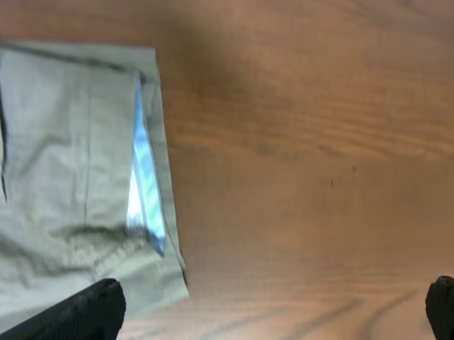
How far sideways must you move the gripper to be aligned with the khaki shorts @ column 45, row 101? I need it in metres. left: 0.203 m
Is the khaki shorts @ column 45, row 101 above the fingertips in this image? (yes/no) yes
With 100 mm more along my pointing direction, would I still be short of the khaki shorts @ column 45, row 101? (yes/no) yes
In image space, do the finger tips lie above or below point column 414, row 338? above
